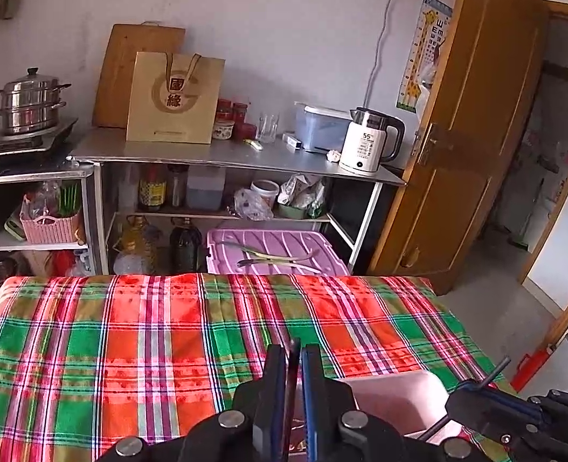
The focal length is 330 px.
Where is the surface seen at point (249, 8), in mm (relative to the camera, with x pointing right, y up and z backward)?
(-153, 941, -1162)

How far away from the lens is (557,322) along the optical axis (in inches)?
46.60

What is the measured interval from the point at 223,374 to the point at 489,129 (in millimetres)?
1576

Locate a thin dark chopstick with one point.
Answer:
(294, 360)

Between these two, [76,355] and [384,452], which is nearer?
[384,452]

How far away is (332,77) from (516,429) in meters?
1.544

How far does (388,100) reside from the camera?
1557 millimetres

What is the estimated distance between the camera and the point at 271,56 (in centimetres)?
129.8

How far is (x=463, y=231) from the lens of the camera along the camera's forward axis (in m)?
1.647

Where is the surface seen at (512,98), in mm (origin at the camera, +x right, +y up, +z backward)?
(1129, 707, -1282)

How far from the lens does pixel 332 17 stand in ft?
4.152

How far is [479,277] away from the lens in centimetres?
228.3

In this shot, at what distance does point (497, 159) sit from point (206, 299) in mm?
1666

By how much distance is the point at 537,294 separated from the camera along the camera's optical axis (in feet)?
7.288

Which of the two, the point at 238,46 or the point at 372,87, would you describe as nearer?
the point at 238,46

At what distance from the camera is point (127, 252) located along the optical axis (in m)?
1.263

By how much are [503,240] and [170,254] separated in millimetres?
3461

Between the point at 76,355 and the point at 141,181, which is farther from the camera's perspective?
the point at 141,181
